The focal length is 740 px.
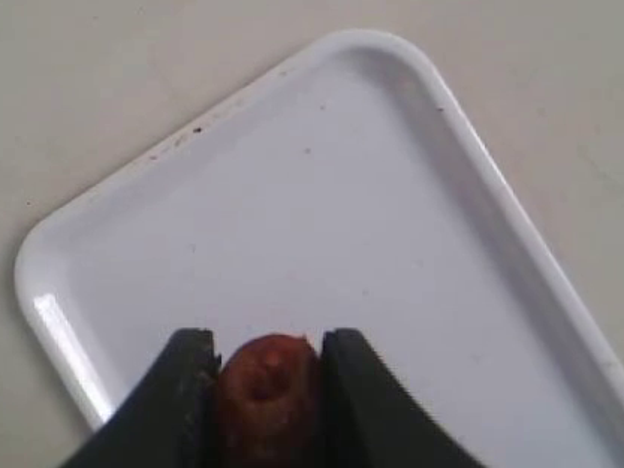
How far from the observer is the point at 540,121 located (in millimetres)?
254

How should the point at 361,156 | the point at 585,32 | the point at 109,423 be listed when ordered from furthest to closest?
the point at 361,156 > the point at 585,32 > the point at 109,423

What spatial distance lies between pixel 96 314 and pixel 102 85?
0.310 ft

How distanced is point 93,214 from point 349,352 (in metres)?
0.21

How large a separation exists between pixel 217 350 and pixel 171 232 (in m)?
0.05

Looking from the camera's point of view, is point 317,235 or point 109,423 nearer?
point 109,423

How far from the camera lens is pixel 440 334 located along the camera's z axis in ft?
0.91

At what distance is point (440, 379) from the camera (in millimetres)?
280

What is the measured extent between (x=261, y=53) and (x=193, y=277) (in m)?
0.09

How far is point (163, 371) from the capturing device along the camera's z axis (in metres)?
0.10

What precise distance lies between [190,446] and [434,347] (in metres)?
0.20

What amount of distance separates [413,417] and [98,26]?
0.23 metres

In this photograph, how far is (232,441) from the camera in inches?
3.89

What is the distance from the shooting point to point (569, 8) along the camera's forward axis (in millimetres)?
244

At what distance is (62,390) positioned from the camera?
31.8cm

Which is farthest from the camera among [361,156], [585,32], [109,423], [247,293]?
[247,293]

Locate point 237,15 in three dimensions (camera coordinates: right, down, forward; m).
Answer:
(-0.027, -0.081, 0.266)

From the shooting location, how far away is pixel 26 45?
0.29 metres

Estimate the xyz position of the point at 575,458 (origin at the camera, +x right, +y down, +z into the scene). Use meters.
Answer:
(0.093, 0.079, 0.277)

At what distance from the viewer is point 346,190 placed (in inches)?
10.69

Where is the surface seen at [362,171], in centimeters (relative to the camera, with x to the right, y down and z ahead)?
(1.8, -2.3, 26.9)

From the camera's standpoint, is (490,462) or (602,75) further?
(490,462)

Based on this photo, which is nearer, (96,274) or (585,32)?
(585,32)
